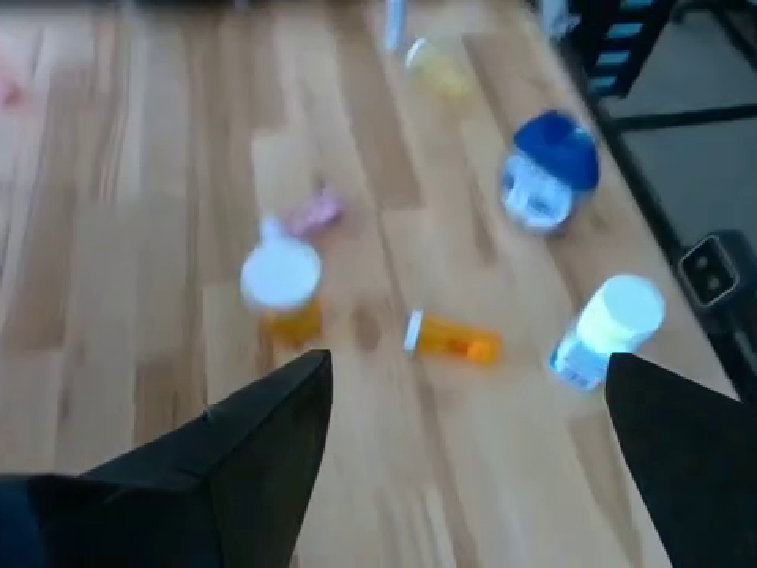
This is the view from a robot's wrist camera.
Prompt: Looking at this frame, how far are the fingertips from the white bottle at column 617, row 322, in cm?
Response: The white bottle at column 617, row 322 is 20.3 cm away.

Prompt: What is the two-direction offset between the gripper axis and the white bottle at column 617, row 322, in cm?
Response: Move 9.3 cm to the right and 6.2 cm down.

